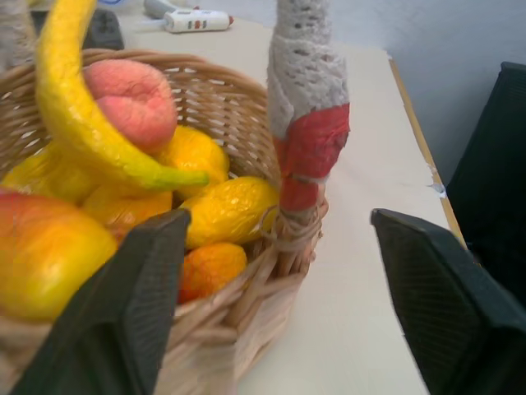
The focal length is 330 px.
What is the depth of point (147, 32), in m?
0.539
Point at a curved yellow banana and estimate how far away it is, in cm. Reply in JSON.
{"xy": [78, 115], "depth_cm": 15.3}
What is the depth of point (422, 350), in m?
0.073
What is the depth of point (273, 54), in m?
0.099
